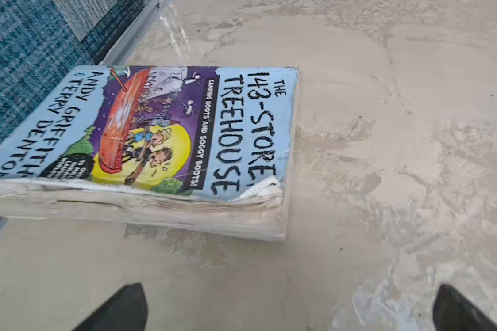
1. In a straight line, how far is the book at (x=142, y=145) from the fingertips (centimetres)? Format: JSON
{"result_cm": 14.3}
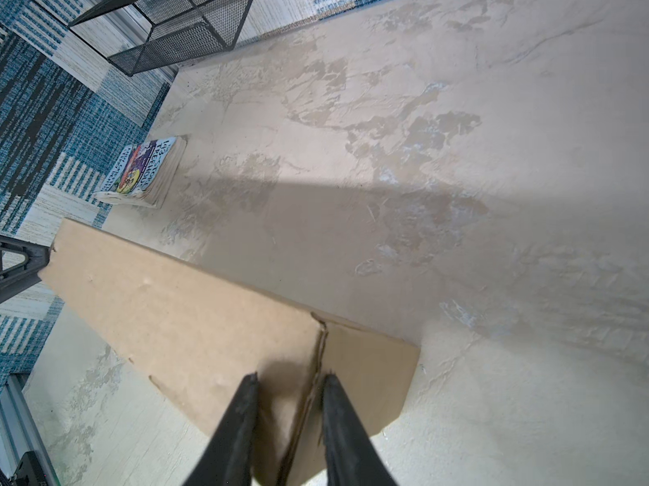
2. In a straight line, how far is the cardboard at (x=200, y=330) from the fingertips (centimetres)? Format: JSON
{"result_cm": 4.6}
